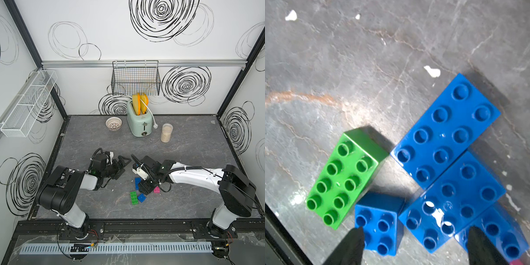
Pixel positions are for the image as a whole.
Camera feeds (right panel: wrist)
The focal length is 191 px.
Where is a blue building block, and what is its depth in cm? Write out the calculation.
Pixel: (446, 141)
Opposite edges: (405, 170), (480, 92)
Apparent size = √((480 - 405)² + (170 - 92)²) = 108 px
Actual size ≈ 6.4 cm
Distance = focal length · actual size / apparent size = 191 · 6.4 / 108 = 11.3 cm
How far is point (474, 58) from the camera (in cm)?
12.1
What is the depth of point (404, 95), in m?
0.135
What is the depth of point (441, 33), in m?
0.124
